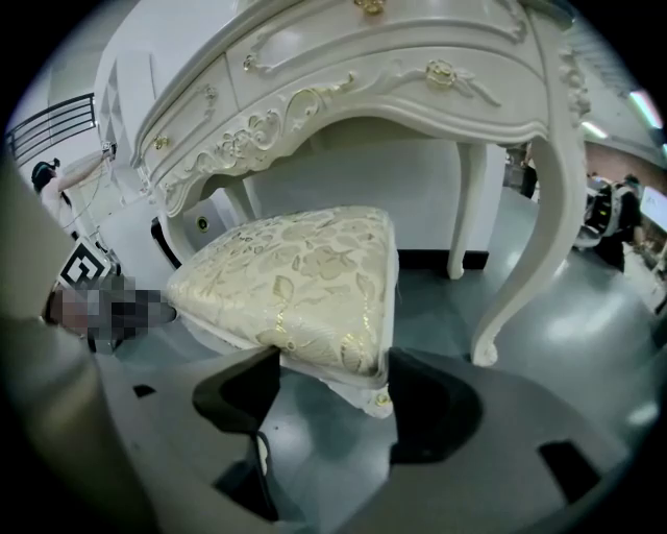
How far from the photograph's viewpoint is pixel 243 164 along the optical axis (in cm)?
18.9

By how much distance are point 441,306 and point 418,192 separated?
429 mm

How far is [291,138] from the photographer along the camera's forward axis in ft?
0.518

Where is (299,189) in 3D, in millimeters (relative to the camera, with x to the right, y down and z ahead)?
(-153, -339, 613)

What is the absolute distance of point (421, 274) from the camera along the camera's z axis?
664mm

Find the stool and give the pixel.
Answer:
(303, 281)

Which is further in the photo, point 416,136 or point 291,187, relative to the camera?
point 291,187

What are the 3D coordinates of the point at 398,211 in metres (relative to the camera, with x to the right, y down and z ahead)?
(0.242, -0.228, 0.568)

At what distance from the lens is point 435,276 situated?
63.5cm

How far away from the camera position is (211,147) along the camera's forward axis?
0.177m

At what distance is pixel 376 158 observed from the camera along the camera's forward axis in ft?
1.521

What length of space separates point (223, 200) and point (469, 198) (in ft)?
3.397

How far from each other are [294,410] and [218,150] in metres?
0.608

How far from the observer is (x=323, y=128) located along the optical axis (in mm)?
360

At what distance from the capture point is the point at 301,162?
1.750 ft

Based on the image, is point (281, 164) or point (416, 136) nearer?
point (416, 136)

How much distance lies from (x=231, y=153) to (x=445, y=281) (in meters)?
0.790
